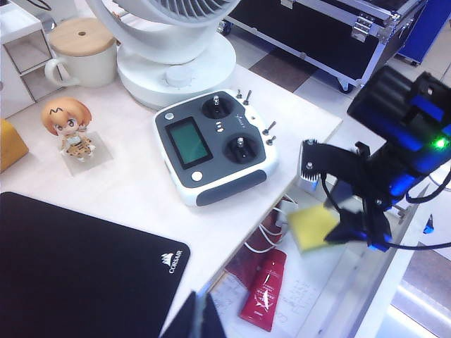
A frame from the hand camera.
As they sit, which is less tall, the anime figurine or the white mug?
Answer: Of the anime figurine and the white mug, the white mug is less tall.
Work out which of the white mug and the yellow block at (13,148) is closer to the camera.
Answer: Between the white mug and the yellow block at (13,148), the lens is nearest to the yellow block.
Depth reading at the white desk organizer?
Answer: The z-distance from the camera to the white desk organizer is 480 mm.
